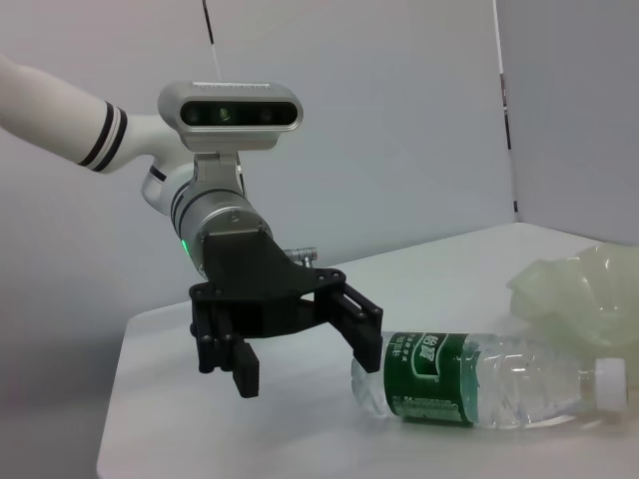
The distance from the camera to the surface at (552, 209) is eighty-six centimetres.
The distance from the camera to the surface at (252, 248) is thirty-eight centimetres.
The distance from the camera to the surface at (132, 281) is eighty-five centimetres.
The distance from the camera to the surface at (106, 79) is eighty-one centimetres.
